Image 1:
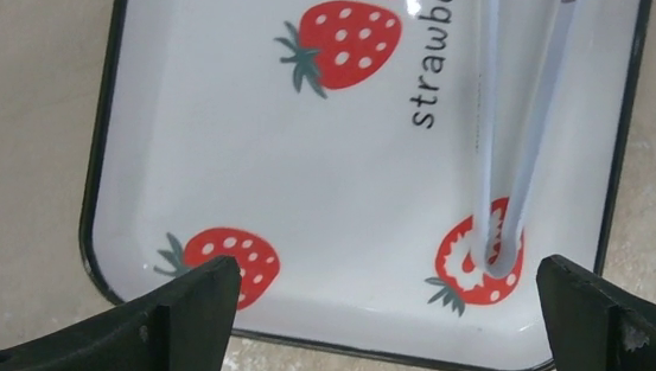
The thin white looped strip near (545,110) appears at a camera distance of 10.3 in.
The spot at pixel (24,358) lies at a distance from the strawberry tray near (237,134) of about 8.0 in.
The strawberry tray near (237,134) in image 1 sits 11.0 in from the camera.
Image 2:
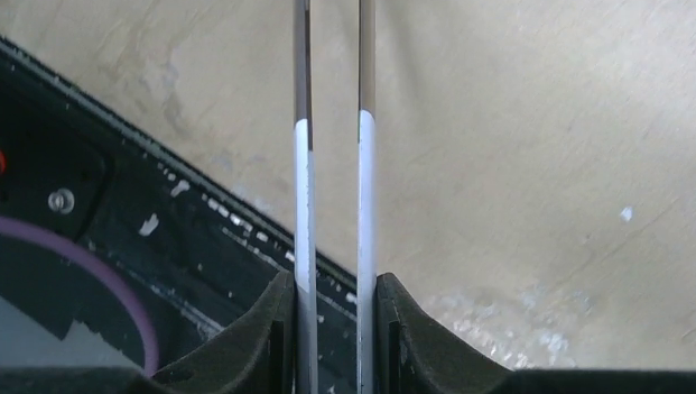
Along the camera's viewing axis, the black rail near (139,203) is 10.4 in out.
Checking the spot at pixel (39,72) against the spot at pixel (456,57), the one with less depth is the spot at pixel (456,57).
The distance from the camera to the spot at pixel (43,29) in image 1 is 11.5 in.
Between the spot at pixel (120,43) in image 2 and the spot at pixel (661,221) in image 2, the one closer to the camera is the spot at pixel (661,221) in image 2.
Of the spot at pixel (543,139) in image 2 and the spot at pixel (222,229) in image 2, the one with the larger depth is the spot at pixel (222,229) in image 2.
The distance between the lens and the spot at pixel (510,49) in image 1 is 10.4 in.
